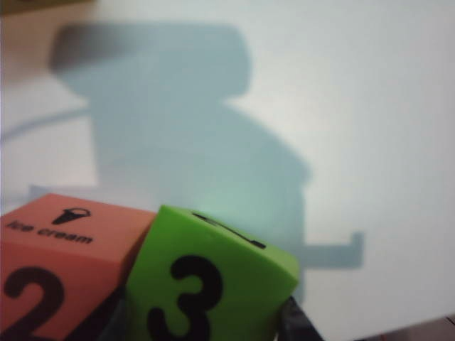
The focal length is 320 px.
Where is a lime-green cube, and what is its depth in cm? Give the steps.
Position in the image: (206, 282)
Opposite edges: (135, 263), (276, 324)
Apparent size = sqrt((276 - 135)^2 + (324 - 263)^2) = 154 px
Physical size: about 4.3 cm
Depth = focal length * physical size / apparent size = 320 * 4.3 / 154 = 8.9 cm
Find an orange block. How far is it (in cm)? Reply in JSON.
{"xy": [70, 249], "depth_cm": 9.6}
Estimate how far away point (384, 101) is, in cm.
14.6
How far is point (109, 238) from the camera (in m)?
0.108
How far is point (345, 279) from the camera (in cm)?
16.3
